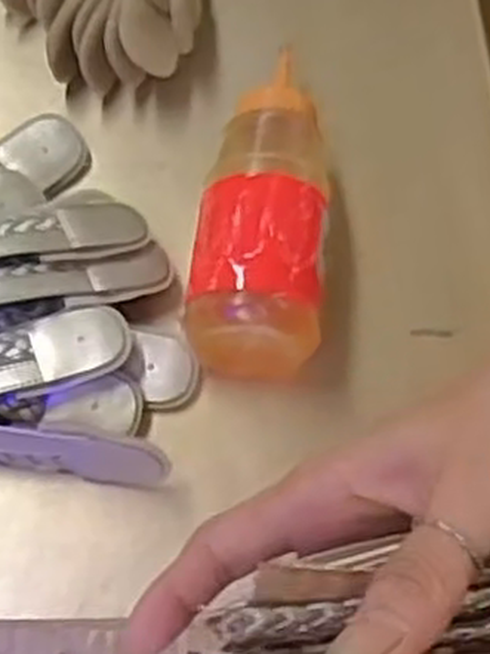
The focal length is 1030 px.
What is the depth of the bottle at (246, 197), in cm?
41.7
